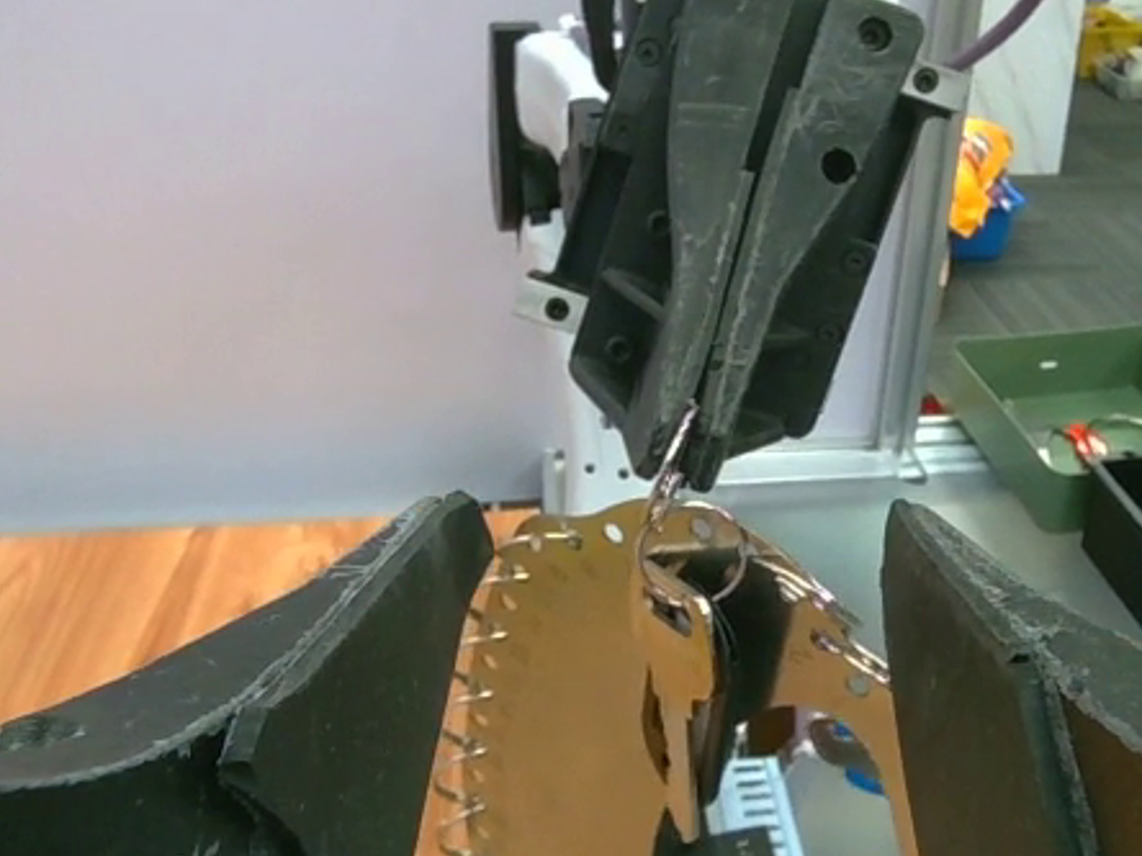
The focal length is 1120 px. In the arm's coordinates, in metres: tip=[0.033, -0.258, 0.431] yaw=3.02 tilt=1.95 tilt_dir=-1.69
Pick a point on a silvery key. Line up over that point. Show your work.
Silvery key: at (682, 669)
Spot straight below the gripper: below the image
Error right in the image ≈ 0.003 m
Error up in the image ≈ 0.014 m
Image right, in the arm's axes = (cos(yaw), sin(yaw)) = (cos(3.02), sin(3.02)) = (-0.993, 0.121)
Image up, in the arm's axes = (-sin(yaw), cos(yaw)) = (-0.121, -0.993)
Move = error right × image right + error up × image up = 0.003 × (-0.993, 0.121) + 0.014 × (-0.121, -0.993) = (-0.005, -0.014) m
New position = tip + move = (0.033, -0.258) + (-0.005, -0.014) = (0.028, -0.272) m
Distance to move = √((-0.005)² + (-0.014)²) = 0.015 m
Already lined up (within 0.02 m)? 0.015 < 0.02, so yes
